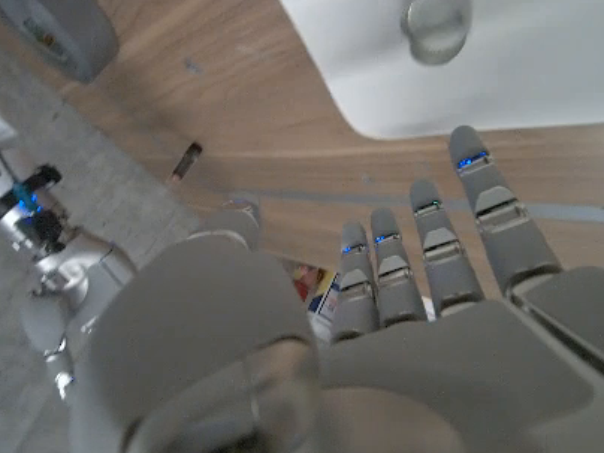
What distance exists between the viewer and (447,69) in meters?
0.217

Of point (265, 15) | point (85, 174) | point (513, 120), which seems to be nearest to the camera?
point (513, 120)

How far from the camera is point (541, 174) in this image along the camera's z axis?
255 millimetres

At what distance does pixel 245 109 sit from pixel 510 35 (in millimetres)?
283

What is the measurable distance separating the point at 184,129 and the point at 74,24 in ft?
0.599

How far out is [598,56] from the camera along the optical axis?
172 mm

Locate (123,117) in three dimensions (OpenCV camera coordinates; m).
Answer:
(-0.322, -0.179, 0.613)

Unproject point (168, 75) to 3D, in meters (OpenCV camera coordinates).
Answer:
(-0.167, -0.173, 0.427)

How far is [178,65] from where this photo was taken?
1.298ft

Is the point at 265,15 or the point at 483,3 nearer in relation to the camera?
the point at 483,3

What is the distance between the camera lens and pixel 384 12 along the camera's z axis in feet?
0.683

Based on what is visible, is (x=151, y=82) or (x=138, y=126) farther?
(x=138, y=126)

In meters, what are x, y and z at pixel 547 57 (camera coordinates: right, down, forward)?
(0.136, -0.085, 0.184)

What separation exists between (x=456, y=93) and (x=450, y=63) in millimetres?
21

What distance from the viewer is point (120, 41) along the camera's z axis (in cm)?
41.6

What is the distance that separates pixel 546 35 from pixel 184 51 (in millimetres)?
331

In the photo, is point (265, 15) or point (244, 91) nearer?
point (265, 15)

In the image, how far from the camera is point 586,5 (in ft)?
0.524

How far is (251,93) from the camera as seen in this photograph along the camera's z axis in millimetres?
368

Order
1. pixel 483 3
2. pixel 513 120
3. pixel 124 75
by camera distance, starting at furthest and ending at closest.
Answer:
pixel 124 75
pixel 513 120
pixel 483 3

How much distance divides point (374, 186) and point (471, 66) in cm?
18.6

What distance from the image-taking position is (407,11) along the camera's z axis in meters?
0.201

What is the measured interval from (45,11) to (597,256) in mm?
571
